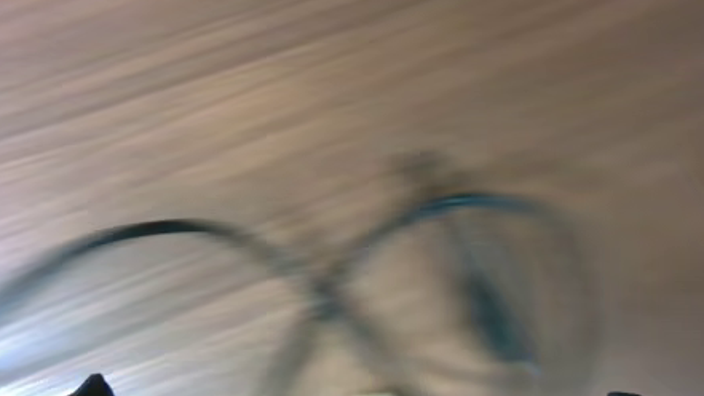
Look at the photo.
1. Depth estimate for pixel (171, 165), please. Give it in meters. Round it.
0.27m.
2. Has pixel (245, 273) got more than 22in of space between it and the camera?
No.
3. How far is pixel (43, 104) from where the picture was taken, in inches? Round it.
11in.
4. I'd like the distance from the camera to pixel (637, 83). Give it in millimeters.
284mm.
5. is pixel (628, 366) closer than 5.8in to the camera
No.
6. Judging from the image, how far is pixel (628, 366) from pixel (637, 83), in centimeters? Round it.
15cm.
